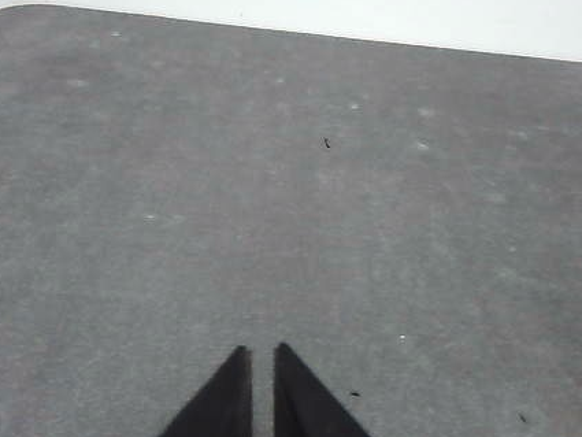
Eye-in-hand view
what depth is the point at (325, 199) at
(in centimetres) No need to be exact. 41 cm
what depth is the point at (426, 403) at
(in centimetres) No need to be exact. 27 cm
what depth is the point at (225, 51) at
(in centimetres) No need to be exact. 62 cm
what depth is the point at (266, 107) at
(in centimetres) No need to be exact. 52 cm
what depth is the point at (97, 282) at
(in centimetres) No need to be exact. 31 cm
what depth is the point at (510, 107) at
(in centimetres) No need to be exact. 58 cm
